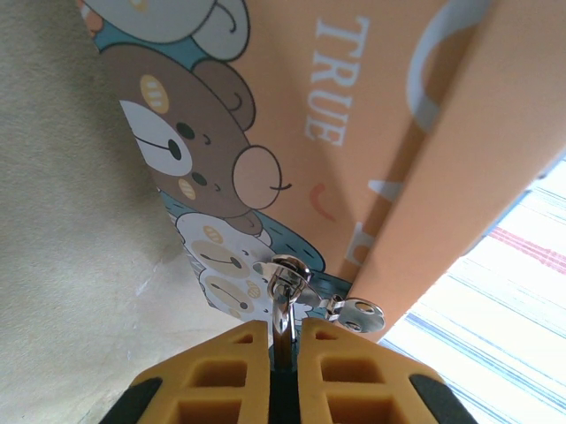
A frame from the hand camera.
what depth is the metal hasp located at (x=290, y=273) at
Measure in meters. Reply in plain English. Measured from the camera, the metal hasp located at (x=290, y=273) is 0.091 metres away.
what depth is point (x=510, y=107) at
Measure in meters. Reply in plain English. Measured from the camera, point (x=510, y=107) is 0.041 metres away.
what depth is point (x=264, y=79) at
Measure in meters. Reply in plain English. Measured from the camera, point (x=264, y=79) is 0.054 metres away.
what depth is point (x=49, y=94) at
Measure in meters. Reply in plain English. Measured from the camera, point (x=49, y=94) is 0.079 metres away.
